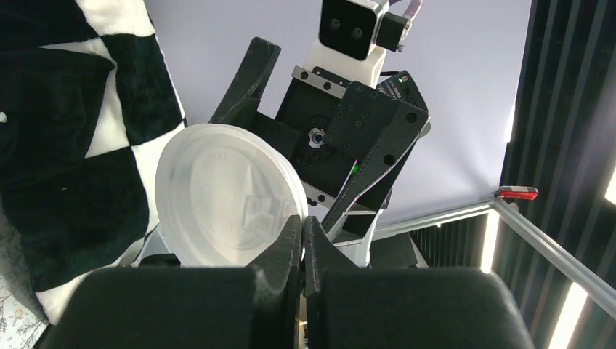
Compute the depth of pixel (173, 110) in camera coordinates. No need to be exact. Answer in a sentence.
The distance from the camera to pixel (173, 110) comes out to 20 inches.
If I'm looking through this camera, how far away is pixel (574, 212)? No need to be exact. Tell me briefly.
The distance between the lens and pixel (574, 212) is 76 inches.
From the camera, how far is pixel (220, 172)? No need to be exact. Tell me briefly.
The camera depth at pixel (220, 172) is 7 inches.
